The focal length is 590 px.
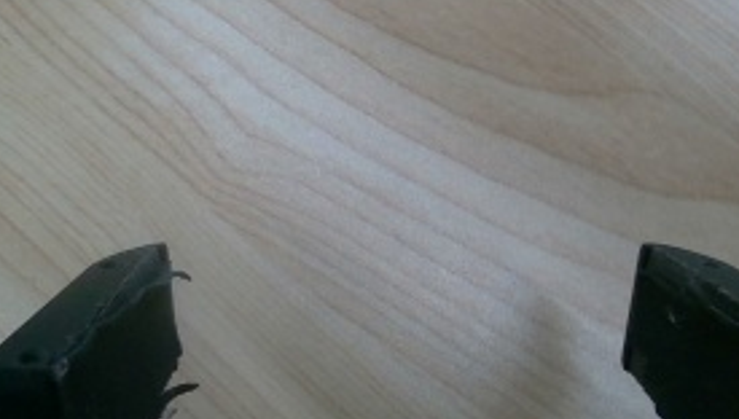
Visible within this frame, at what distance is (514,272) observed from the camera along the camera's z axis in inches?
4.90

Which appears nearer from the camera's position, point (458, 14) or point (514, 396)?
point (514, 396)

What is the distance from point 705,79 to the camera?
0.453 feet

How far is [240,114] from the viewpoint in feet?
0.445

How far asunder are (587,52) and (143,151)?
105mm

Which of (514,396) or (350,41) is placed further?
(350,41)

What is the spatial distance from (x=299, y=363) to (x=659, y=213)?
0.275 ft

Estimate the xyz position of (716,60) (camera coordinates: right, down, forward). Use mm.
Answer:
(80, -34, 139)

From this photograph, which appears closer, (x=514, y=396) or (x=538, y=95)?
(x=514, y=396)

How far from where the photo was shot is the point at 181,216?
128 mm

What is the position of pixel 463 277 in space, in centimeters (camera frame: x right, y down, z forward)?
(2.0, 1.5, 12.4)

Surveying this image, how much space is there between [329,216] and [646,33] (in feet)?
0.284

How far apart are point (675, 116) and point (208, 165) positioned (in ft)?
0.349

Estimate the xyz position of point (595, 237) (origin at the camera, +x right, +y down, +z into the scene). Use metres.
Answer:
(0.048, 0.006, 0.127)

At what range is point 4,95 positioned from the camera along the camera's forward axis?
0.137 metres

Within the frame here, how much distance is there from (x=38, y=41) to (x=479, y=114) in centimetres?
10.8

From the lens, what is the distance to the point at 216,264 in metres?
0.125

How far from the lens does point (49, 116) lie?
136 millimetres

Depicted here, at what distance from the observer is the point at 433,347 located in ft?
0.392

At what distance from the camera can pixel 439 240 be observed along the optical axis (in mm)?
126
